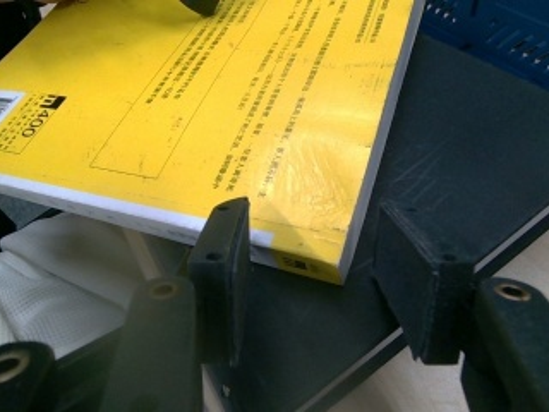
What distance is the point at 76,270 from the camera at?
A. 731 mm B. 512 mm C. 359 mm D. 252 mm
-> D
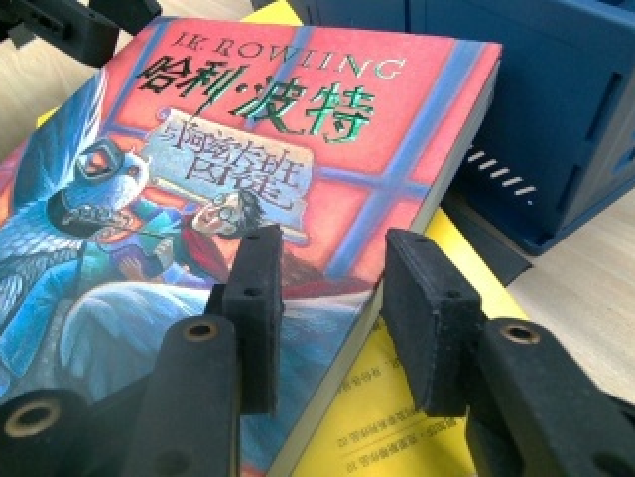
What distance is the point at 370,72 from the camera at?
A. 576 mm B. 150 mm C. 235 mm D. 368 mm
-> B
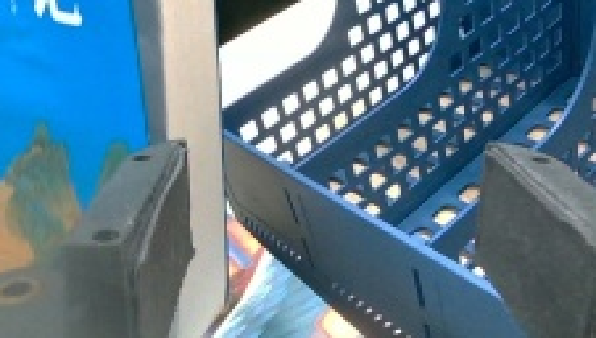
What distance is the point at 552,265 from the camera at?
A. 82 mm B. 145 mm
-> A
